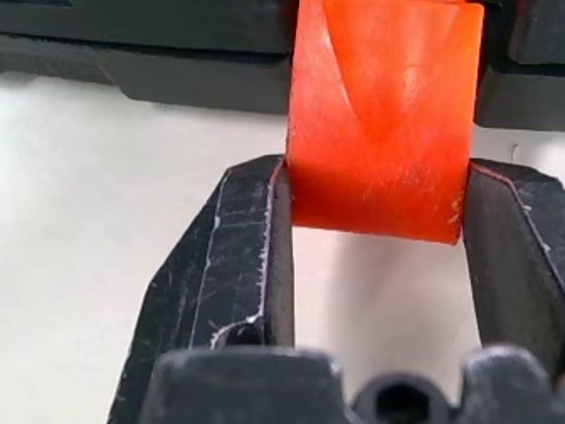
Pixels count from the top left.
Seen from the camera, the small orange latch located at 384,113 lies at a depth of 9.5 cm.
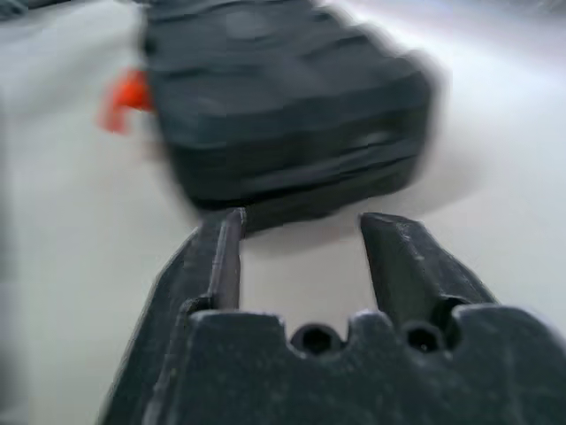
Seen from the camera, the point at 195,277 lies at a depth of 6.7 cm.
